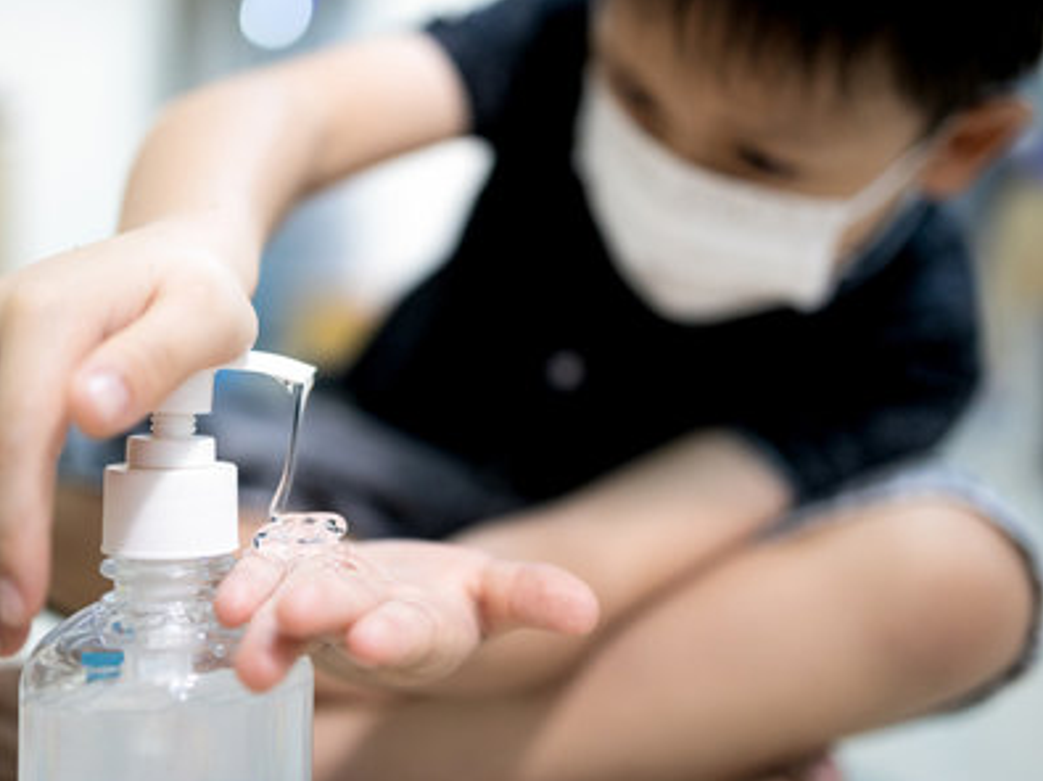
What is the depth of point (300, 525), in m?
0.299
